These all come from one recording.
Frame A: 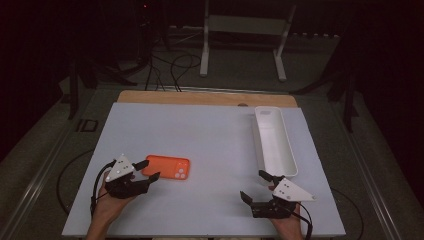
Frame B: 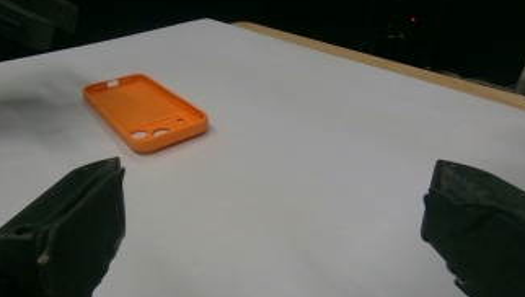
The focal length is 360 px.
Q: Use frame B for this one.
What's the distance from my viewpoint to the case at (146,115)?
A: Approximately 346 millimeters
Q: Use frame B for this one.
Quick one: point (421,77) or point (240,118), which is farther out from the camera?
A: Point (421,77)
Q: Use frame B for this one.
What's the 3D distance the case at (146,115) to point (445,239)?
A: Approximately 311 millimeters
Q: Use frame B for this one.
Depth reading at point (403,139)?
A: Approximately 330 millimeters
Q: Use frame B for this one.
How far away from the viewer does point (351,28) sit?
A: Approximately 1558 millimeters
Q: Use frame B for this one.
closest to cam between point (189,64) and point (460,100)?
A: Point (460,100)
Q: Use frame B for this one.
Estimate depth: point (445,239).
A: Approximately 85 millimeters
